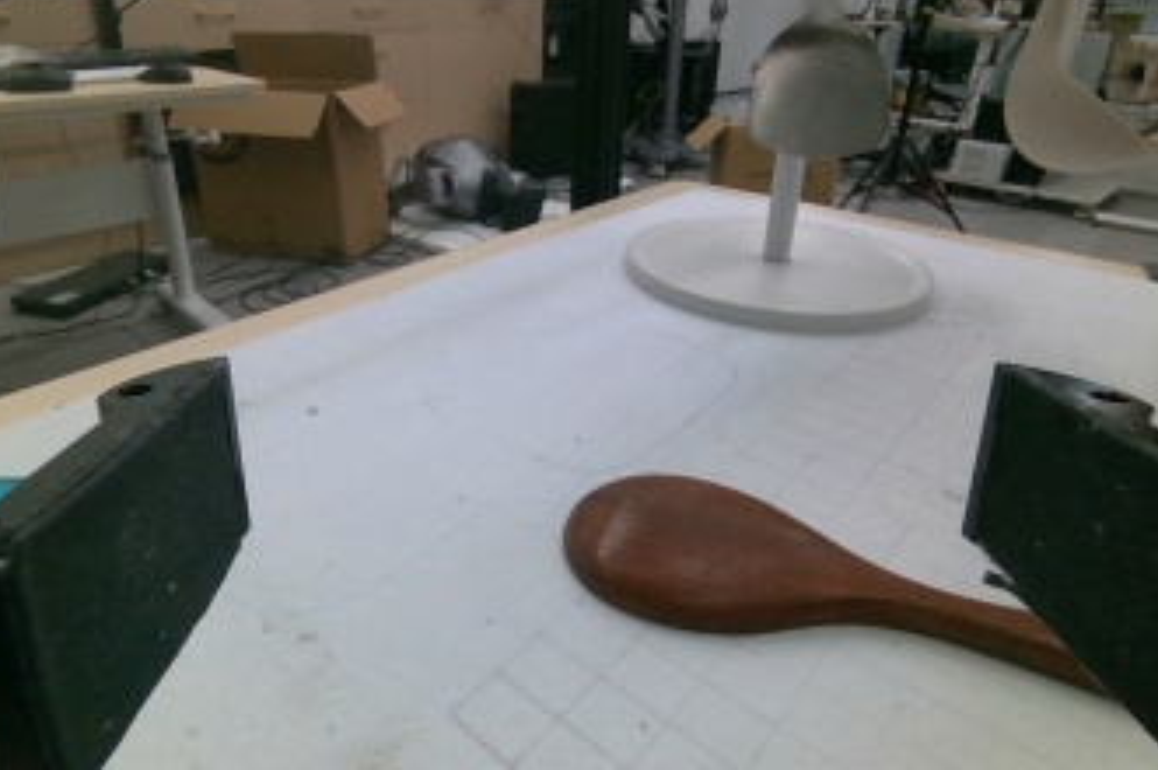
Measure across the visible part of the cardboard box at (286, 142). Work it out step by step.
True size: about 68.2 cm
Edge pixels: (279, 253), (293, 33)
Size in pixels = sqrt((293 - 279)^2 + (253 - 33)^2) = 220 px
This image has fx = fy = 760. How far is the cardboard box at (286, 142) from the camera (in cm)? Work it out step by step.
Distance from the camera = focal length * true size / size in pixels = 760 * 68.2 / 220 = 235.6 cm
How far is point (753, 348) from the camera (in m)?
0.432
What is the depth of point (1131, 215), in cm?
307.1
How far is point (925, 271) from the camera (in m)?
0.517
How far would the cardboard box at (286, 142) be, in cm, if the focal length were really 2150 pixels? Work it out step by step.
Distance from the camera = focal length * true size / size in pixels = 2150 * 68.2 / 220 = 666.5 cm
